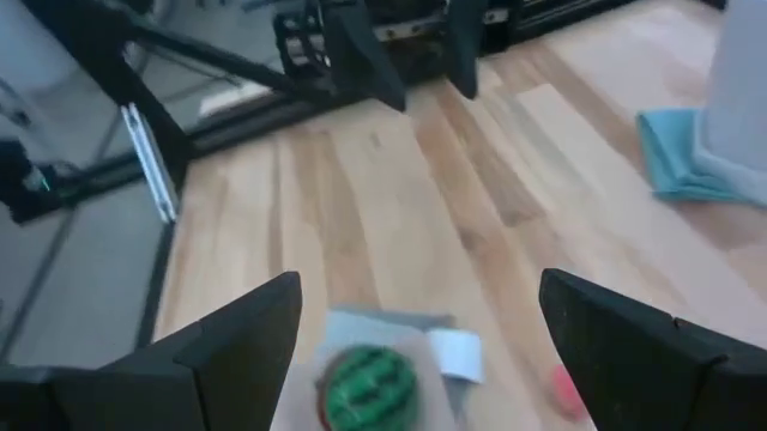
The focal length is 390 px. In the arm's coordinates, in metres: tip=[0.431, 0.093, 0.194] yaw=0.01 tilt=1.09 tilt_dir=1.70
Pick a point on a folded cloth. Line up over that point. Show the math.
Folded cloth: at (420, 341)
Spot straight below the gripper: below the picture
Error right in the picture ≈ -0.027 m
Error up in the picture ≈ 0.061 m
Picture right, in the arm's axes = (cos(yaw), sin(yaw)) = (cos(0.01), sin(0.01)) = (1.000, 0.010)
Picture up, in the arm's axes = (-sin(yaw), cos(yaw)) = (-0.010, 1.000)
Move = error right × picture right + error up × picture up = -0.027 × (1.000, 0.010) + 0.061 × (-0.010, 1.000) = (-0.028, 0.061) m
New position = tip + move = (0.431, 0.093) + (-0.028, 0.061) = (0.403, 0.154) m
Length of the move = √((-0.028)² + 0.061²) = 0.067 m
Already lined up (within 0.02 m)? 0.067 ≥ 0.02, so no
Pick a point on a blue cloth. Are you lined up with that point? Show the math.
Blue cloth: at (677, 169)
Spot straight below the gripper: below the picture
Error right in the picture ≈ 0.199 m
Error up in the picture ≈ 0.185 m
Picture right, in the arm's axes = (cos(yaw), sin(yaw)) = (cos(0.01), sin(0.01)) = (1.000, 0.010)
Picture up, in the arm's axes = (-sin(yaw), cos(yaw)) = (-0.010, 1.000)
Move = error right × picture right + error up × picture up = 0.199 × (1.000, 0.010) + 0.185 × (-0.010, 1.000) = (0.197, 0.187) m
New position = tip + move = (0.431, 0.093) + (0.197, 0.187) = (0.628, 0.280) m
Length of the move = √(0.197² + 0.187²) = 0.272 m
Lined up (within 0.02 m)? 0.272 ≥ 0.02, so no
